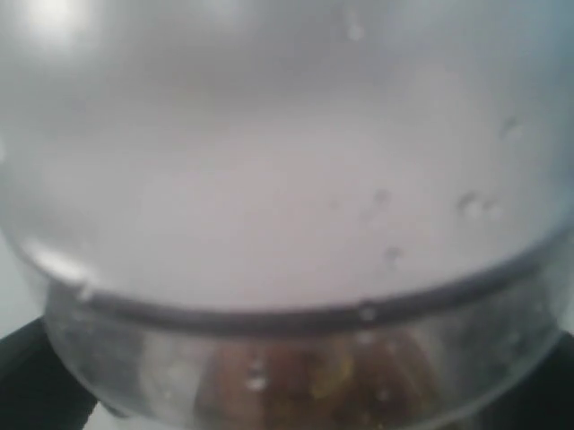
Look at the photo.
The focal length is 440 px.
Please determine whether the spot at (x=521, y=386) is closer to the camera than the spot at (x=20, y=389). no
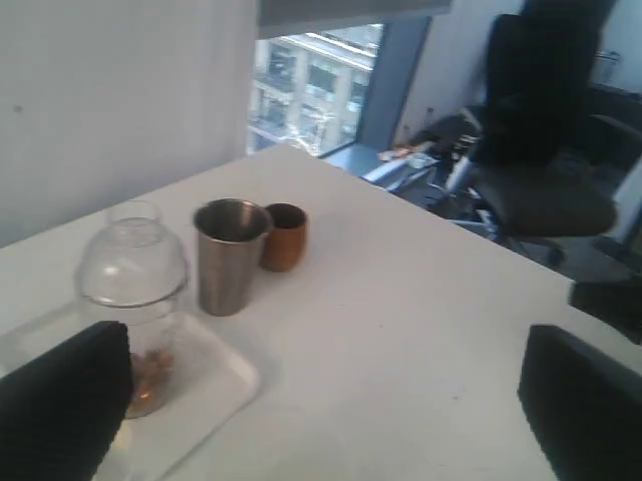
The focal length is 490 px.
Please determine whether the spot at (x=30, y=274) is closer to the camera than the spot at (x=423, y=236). yes
